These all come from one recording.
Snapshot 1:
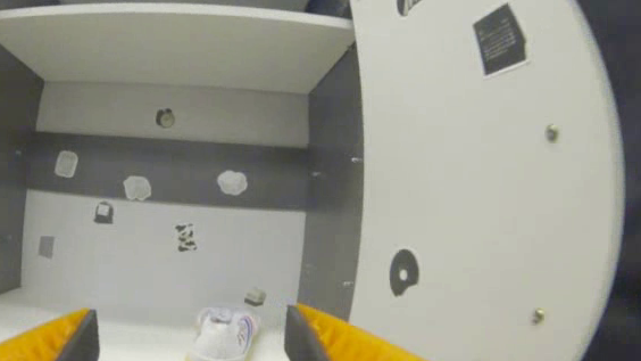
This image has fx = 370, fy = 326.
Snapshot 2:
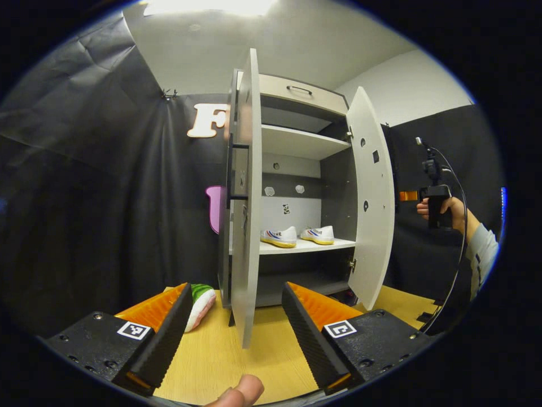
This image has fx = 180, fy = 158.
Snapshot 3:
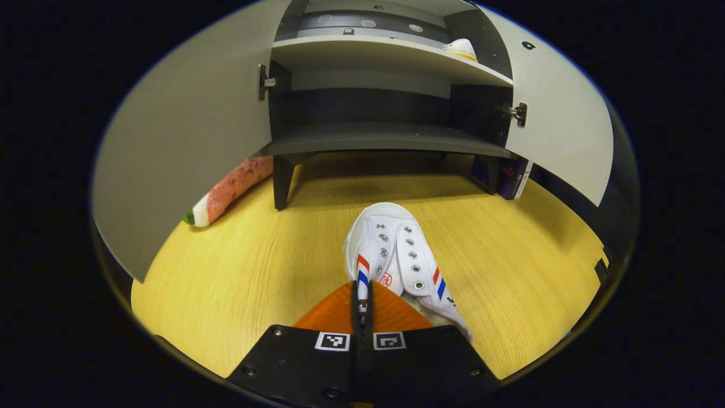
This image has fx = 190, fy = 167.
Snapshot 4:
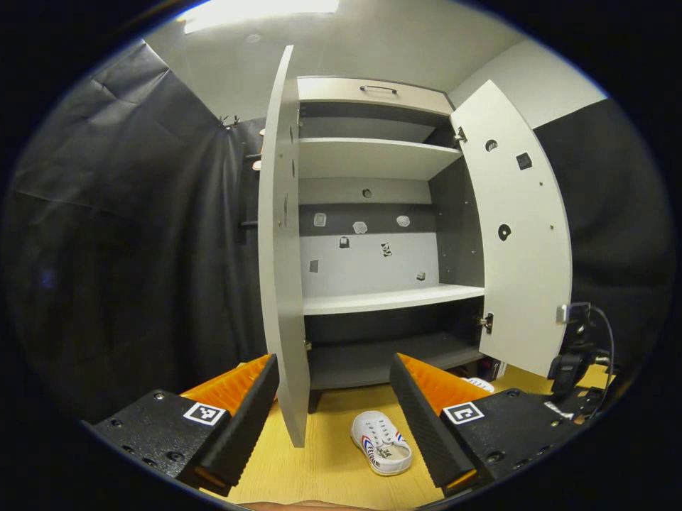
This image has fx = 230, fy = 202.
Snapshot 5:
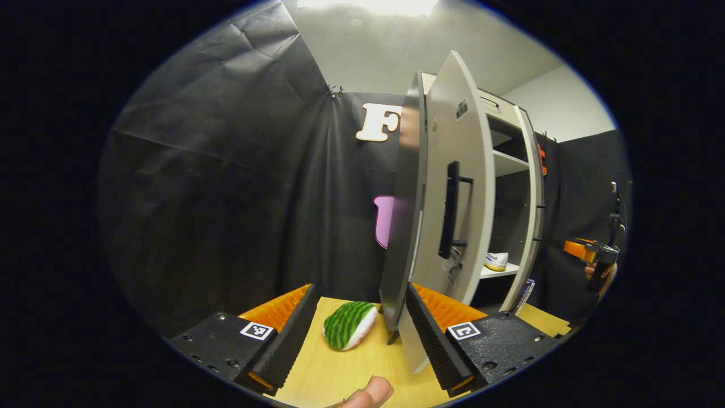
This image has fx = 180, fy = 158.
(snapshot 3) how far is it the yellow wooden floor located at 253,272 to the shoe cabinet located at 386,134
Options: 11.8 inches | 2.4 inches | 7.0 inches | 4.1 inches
11.8 inches
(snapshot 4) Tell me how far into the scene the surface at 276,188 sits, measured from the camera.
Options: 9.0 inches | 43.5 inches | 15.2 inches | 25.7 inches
9.0 inches
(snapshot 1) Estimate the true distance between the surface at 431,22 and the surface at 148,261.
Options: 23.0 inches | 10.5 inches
23.0 inches
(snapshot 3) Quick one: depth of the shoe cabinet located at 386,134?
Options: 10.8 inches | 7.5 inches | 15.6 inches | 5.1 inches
10.8 inches
